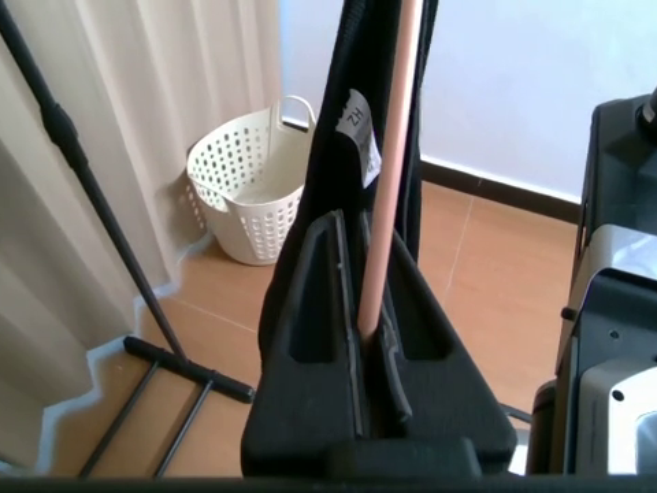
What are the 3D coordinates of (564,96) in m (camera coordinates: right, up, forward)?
(0.691, 0.440, 1.310)

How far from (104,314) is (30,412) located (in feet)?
0.93

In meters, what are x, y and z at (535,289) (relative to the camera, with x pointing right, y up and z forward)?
(0.665, -0.139, 1.437)

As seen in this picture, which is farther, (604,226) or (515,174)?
(515,174)

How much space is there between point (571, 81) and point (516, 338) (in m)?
0.76

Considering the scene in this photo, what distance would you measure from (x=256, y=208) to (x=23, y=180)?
54.8 centimetres

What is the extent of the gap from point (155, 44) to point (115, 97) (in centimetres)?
16.5

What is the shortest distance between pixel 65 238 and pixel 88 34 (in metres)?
0.41

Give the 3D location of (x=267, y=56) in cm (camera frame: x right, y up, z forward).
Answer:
(-20.7, 64.4, 149.9)

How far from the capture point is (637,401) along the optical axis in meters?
0.30

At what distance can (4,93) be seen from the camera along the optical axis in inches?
29.26

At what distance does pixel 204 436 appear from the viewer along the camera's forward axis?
1122 mm

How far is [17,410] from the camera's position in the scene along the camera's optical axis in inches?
39.73

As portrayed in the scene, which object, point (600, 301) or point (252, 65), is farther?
point (252, 65)

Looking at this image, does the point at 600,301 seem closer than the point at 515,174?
Yes

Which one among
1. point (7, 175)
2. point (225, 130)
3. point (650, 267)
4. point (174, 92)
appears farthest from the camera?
point (225, 130)

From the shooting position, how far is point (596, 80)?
1.24 metres

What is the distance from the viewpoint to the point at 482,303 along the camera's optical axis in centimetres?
139.8

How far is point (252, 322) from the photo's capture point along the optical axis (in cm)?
131.5

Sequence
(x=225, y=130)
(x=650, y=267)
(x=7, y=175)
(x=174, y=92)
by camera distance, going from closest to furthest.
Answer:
(x=650, y=267) → (x=7, y=175) → (x=174, y=92) → (x=225, y=130)

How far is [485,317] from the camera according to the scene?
136.9cm

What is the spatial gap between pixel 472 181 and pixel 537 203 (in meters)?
0.24

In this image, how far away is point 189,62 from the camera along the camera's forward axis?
44.79 inches
